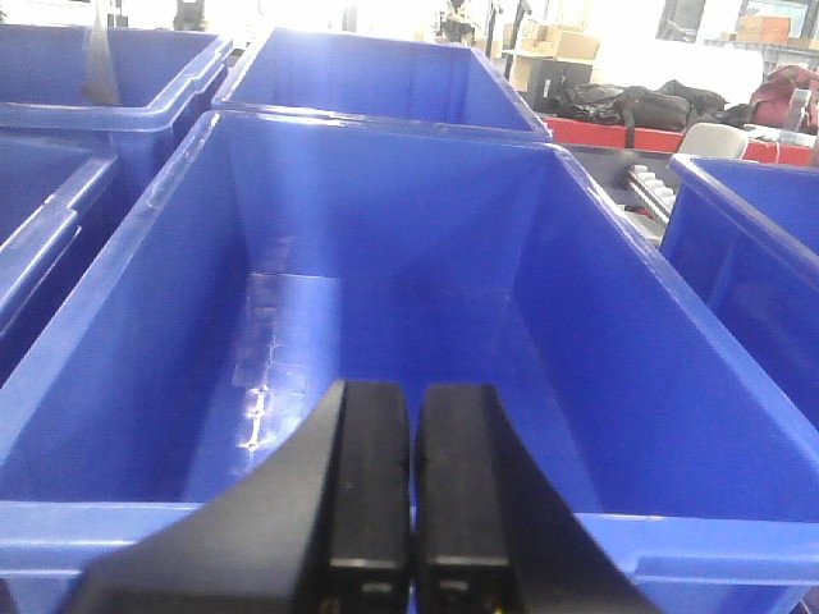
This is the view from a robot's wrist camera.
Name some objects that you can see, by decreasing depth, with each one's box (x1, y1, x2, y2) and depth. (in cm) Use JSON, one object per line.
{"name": "black bag", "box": [614, 86, 697, 148], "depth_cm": 224.1}
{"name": "white chair", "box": [678, 123, 749, 159], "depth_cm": 211.3}
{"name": "blue plastic bin", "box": [214, 29, 550, 141], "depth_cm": 100.0}
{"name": "blue plastic bin", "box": [0, 26, 232, 202], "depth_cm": 76.9}
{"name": "blue plastic bin", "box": [0, 113, 819, 614], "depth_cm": 65.0}
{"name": "blue plastic bin", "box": [662, 156, 819, 426], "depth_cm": 51.5}
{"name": "blue plastic bin", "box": [0, 136, 127, 384], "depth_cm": 40.8}

